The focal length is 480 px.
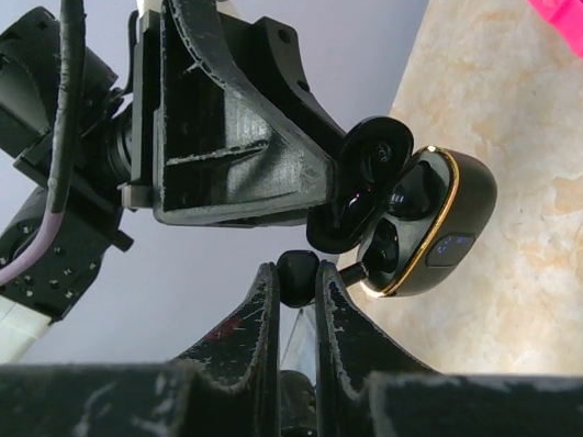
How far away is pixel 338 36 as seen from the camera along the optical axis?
24.53 inches

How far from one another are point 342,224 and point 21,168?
199mm

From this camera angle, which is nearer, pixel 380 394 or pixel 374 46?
pixel 380 394

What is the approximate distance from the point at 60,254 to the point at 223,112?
158 millimetres

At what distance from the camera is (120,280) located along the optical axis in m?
0.681

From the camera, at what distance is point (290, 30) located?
235mm

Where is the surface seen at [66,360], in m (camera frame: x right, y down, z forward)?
(-0.323, 0.205, 0.702)

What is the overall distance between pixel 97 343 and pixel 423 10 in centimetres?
65.7

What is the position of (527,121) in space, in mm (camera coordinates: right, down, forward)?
(195, -80, 379)

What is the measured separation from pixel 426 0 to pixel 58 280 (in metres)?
0.568

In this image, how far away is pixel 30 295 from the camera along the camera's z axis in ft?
0.983

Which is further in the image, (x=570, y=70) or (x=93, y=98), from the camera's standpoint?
(x=570, y=70)

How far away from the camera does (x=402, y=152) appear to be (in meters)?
0.150

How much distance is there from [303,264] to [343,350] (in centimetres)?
5.7

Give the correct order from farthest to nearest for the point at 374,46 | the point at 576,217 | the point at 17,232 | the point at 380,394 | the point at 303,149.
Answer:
the point at 374,46 → the point at 576,217 → the point at 17,232 → the point at 303,149 → the point at 380,394

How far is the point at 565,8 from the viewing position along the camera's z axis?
34.9 centimetres

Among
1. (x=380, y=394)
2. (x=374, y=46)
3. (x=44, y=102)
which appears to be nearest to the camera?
(x=380, y=394)

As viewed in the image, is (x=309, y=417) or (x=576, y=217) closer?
(x=576, y=217)

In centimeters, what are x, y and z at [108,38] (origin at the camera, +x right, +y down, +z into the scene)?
(-21.8, -21.4, 57.0)

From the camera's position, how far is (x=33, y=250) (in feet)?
0.860

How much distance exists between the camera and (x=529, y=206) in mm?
359

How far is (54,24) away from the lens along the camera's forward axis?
0.250 m

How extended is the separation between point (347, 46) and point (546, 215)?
1.262ft
